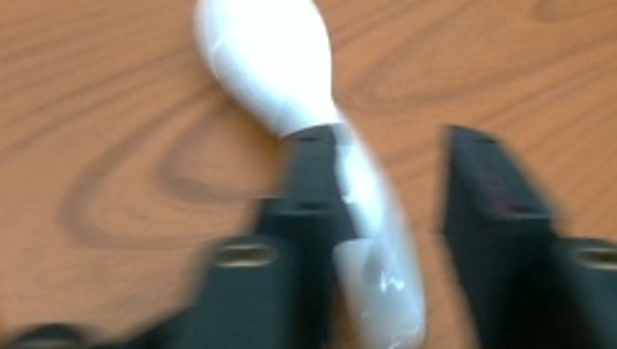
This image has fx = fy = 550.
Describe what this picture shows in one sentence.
A glossy white spoon lies on a brown wood-grain surface, with the dark fingers of a gripper reaching in from the bottom of the view.
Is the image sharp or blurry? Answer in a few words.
Blurry and low in detail
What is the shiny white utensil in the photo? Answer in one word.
Spoon
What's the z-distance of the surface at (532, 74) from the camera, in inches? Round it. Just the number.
8
